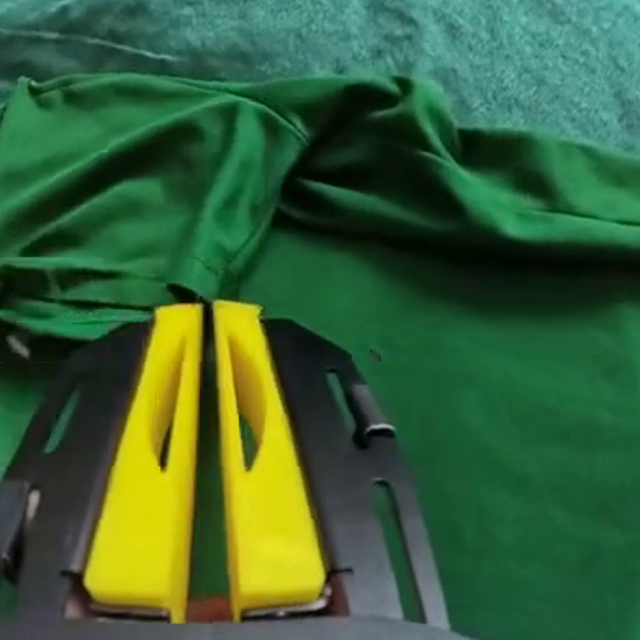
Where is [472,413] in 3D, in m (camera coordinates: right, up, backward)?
(0.081, -0.048, -0.237)

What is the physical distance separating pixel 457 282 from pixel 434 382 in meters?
0.058

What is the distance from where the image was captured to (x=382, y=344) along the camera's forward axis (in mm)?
249

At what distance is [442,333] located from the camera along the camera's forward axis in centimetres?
25.0

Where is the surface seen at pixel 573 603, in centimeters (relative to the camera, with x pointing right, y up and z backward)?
(14.4, -14.6, -20.5)

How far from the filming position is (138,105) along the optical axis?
32.2 cm

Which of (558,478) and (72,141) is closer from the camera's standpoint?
(558,478)

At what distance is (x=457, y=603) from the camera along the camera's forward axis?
0.212m

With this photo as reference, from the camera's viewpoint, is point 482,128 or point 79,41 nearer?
point 482,128

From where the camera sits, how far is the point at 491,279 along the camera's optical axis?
0.257 metres

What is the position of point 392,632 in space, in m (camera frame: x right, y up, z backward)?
(0.011, -0.039, -0.051)

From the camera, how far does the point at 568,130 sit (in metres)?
0.265

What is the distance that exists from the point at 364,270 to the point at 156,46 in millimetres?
287

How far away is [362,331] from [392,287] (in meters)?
0.031

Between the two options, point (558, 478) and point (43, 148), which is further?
point (43, 148)

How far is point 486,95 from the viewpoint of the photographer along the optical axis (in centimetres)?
28.0

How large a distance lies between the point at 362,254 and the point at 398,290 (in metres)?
0.030

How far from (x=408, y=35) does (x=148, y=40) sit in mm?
232

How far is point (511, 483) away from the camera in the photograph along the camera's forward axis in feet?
0.744

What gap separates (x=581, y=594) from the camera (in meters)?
0.206

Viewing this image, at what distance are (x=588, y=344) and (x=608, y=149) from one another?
123 millimetres
